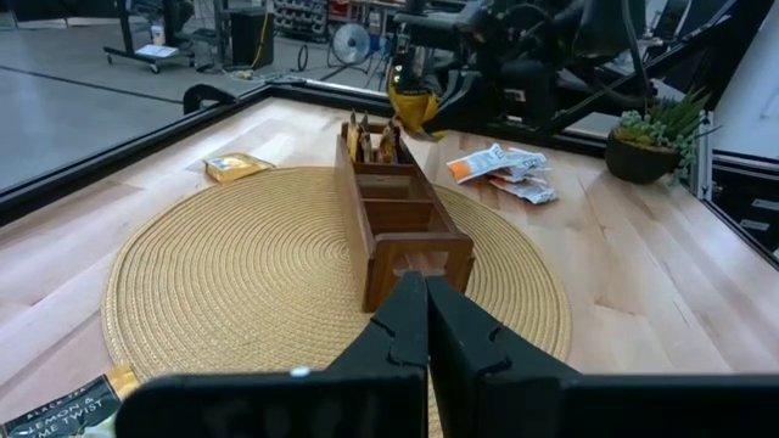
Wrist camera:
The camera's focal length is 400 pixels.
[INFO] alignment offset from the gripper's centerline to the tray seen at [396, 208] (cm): left by 0.8 / down by 4.8
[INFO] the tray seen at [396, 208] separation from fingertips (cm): 22.9
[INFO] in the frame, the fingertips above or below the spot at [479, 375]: above
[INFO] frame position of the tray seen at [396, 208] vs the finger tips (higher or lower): higher
